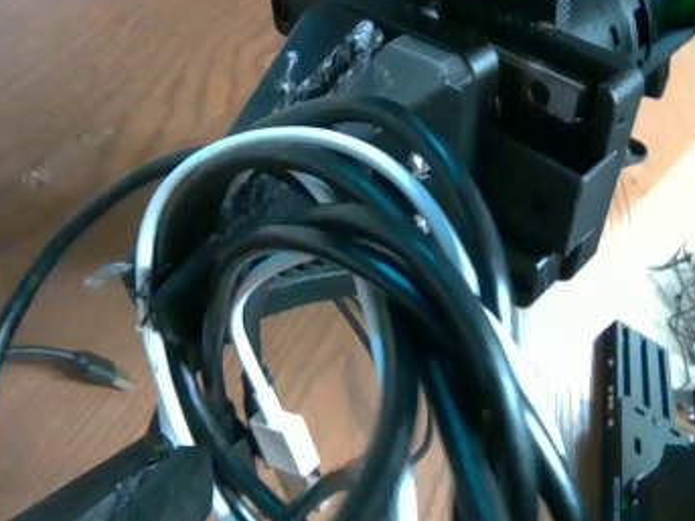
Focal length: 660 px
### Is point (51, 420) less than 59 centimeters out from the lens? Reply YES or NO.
YES

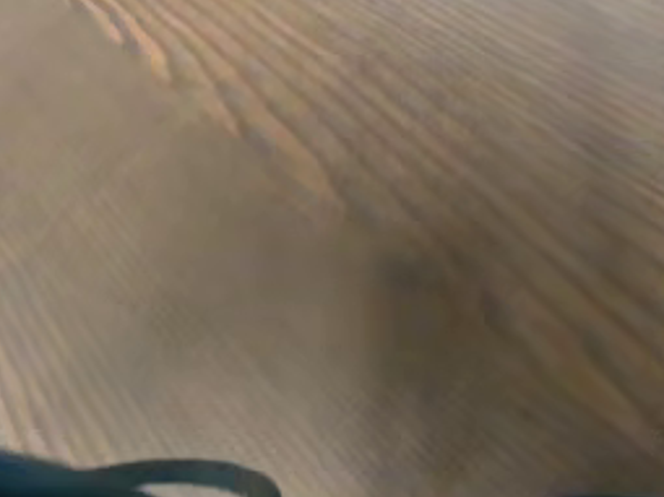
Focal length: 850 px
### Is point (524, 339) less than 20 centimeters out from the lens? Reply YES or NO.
NO

